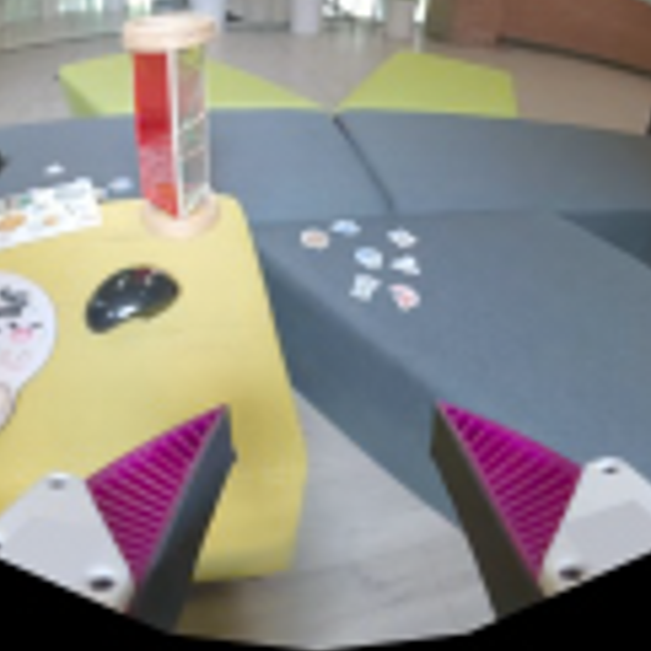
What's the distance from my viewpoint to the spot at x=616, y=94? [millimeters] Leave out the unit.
3600
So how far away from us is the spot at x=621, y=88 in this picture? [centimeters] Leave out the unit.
394.2
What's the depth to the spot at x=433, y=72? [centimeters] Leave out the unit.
145.9
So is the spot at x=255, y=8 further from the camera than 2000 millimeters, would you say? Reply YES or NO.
YES
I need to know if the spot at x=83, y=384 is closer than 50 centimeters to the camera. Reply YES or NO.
YES
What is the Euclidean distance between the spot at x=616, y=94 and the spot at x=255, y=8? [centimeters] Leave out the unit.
389.1
